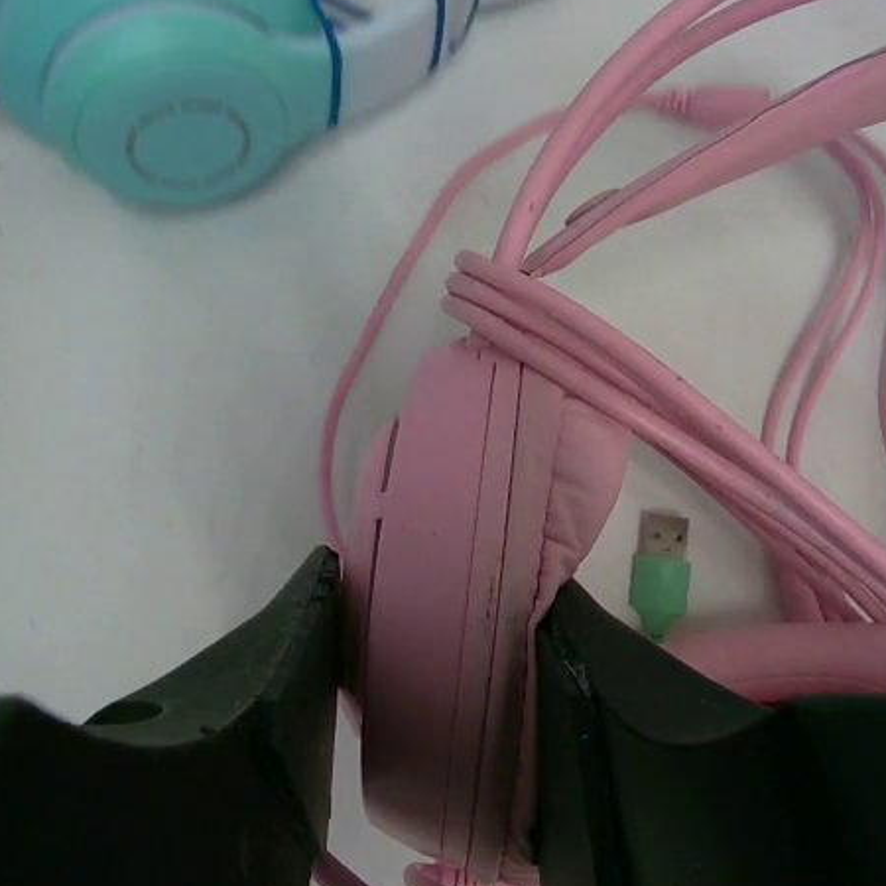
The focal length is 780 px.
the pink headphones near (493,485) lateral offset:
Right 1 cm
